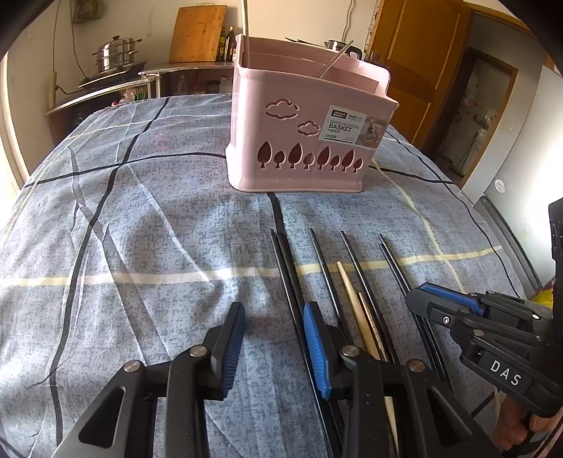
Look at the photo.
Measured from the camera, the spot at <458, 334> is 9.1 cm away.
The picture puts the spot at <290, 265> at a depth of 15.2 cm.
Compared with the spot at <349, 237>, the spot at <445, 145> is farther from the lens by 234.5 cm.
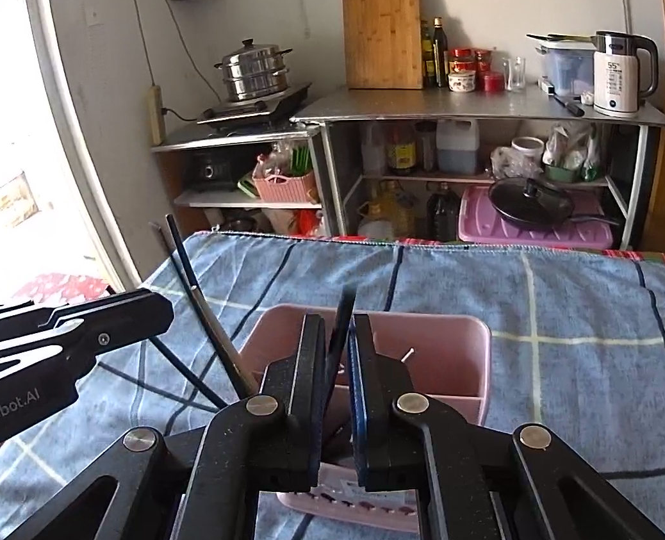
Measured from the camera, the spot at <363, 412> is 8.1 cm away.
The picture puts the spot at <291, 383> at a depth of 9.2 cm.
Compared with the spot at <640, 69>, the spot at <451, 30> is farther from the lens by 48.1 cm.
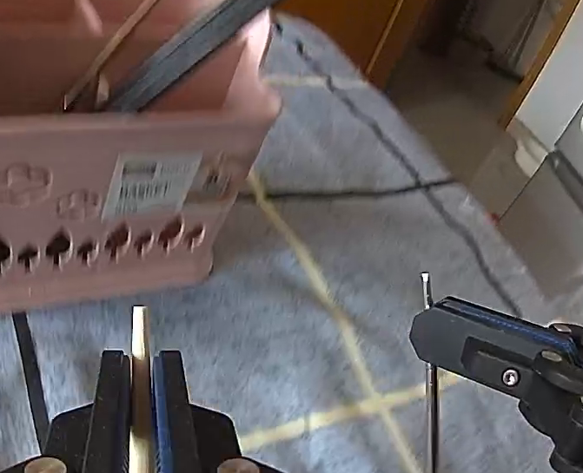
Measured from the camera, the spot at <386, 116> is 51.9 cm away.
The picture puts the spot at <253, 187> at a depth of 35.9 cm.
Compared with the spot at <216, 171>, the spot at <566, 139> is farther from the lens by 69.5 cm.
